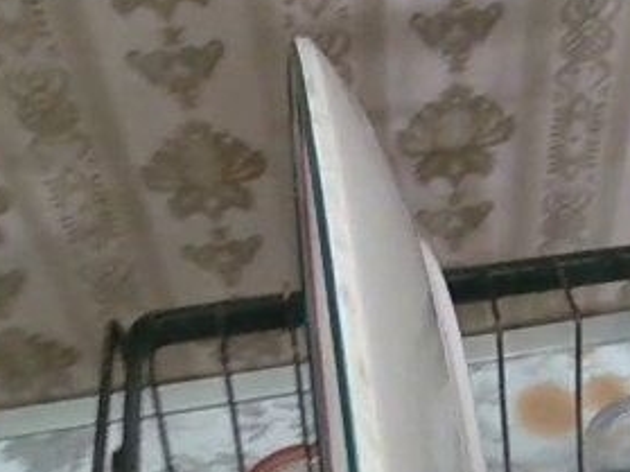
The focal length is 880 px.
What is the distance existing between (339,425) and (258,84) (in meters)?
0.362

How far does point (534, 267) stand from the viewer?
304 mm

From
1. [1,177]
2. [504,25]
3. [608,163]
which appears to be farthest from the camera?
[608,163]

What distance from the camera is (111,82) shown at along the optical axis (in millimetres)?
446

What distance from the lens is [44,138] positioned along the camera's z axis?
465mm

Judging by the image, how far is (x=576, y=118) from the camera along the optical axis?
49.2cm

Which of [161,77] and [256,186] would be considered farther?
[256,186]

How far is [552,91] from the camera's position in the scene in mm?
476

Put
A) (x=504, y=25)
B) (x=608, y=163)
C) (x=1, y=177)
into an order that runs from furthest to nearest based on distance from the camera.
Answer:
(x=608, y=163)
(x=1, y=177)
(x=504, y=25)

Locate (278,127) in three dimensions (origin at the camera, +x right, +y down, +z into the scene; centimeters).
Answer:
(-1.9, -5.8, 47.5)

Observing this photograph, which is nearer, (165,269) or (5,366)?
(165,269)

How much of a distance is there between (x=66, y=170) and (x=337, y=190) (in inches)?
15.09

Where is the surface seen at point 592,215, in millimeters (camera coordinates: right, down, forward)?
(176, -13, 547)

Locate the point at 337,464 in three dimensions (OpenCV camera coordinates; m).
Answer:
(0.003, 0.028, 0.109)

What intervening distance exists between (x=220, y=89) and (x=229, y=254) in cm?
11.9

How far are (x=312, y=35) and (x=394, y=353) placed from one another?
1.117 ft

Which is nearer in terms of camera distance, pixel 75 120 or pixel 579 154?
pixel 75 120

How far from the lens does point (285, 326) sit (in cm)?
31.0

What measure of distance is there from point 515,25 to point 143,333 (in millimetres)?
259

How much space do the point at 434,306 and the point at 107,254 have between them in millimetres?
401

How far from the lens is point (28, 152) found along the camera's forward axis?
0.470m

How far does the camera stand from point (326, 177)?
0.125 metres

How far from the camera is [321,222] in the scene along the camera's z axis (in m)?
0.122
